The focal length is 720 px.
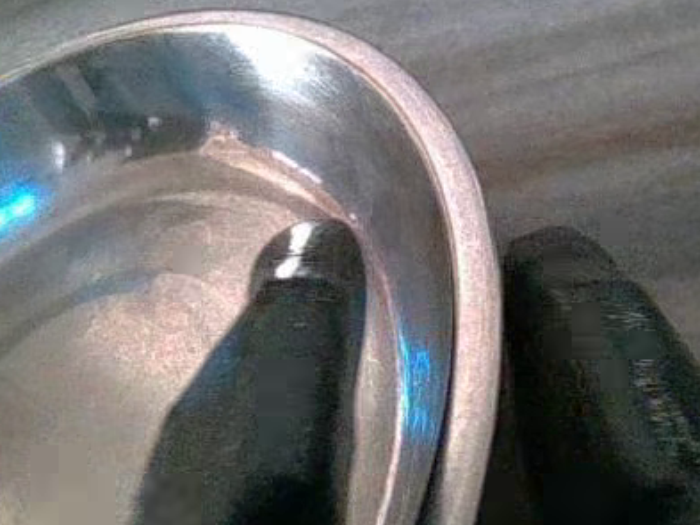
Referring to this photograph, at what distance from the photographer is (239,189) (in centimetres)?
15.9

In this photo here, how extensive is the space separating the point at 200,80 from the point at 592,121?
0.084 m

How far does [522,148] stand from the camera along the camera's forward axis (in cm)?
11.2

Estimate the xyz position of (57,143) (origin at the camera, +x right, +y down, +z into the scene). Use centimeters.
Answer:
(-7.1, -2.9, 17.5)

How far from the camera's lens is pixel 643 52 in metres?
0.116

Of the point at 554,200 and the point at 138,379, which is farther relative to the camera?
the point at 138,379

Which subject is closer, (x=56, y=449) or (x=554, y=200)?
(x=554, y=200)

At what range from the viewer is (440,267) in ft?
0.315

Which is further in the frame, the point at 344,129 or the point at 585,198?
the point at 344,129

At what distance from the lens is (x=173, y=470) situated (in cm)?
6.4

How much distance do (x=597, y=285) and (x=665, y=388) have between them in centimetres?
1.8

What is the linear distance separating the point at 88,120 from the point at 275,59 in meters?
0.059

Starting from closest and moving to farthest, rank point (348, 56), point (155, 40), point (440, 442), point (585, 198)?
1. point (440, 442)
2. point (585, 198)
3. point (348, 56)
4. point (155, 40)

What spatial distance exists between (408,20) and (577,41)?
35mm

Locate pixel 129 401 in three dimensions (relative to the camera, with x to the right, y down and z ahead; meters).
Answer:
(-0.042, 0.027, 0.142)

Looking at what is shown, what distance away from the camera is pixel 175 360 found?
14.2cm

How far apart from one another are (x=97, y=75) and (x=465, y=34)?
3.39 inches

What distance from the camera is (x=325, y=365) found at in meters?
0.072

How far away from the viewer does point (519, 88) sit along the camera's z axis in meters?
0.121

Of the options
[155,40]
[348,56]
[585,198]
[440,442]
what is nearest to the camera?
[440,442]

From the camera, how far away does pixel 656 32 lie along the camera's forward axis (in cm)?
11.8

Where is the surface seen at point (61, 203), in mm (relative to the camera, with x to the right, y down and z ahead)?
(-70, -15, 177)

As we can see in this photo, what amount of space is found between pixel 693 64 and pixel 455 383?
73mm
